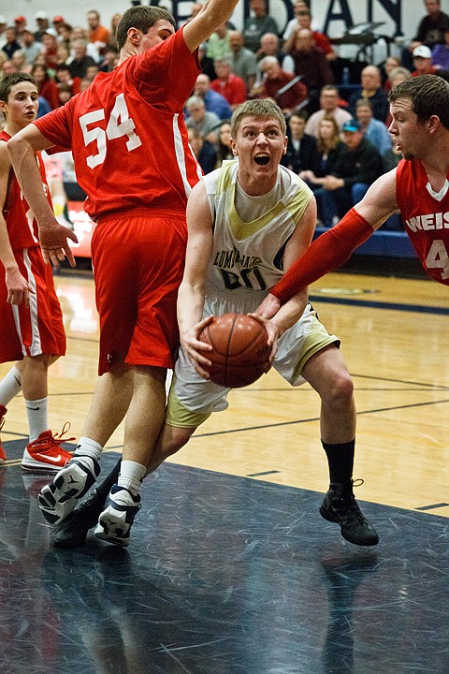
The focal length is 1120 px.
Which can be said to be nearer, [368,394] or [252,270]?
[252,270]

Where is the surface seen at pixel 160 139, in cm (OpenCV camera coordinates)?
(-24, -73, 414)

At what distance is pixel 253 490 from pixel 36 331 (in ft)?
4.16

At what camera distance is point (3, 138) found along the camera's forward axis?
17.3 feet

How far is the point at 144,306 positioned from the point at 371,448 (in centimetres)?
193

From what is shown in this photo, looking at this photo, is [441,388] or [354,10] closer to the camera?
[441,388]

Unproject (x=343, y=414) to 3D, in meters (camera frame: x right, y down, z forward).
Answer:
(0.43, 0.28, 4.07)

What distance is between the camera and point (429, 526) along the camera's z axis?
4320 mm

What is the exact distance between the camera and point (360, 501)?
15.3 feet

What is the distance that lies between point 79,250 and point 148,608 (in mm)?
10811

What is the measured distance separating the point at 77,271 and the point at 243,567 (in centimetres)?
1064

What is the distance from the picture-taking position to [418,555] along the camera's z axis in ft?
13.1

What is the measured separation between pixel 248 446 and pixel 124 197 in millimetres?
1919

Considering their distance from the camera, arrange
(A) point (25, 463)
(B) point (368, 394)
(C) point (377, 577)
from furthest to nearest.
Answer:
1. (B) point (368, 394)
2. (A) point (25, 463)
3. (C) point (377, 577)

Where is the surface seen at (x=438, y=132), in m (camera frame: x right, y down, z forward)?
(0.73, -0.70, 3.81)

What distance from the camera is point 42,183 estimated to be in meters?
4.57

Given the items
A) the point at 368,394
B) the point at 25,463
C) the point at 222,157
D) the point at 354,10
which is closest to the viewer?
the point at 25,463

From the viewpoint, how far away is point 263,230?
4012 millimetres

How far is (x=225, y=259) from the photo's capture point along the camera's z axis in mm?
4070

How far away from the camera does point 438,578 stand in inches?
147

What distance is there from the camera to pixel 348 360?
809 centimetres

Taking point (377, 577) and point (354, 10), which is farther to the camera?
point (354, 10)

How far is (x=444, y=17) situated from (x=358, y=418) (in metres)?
9.53
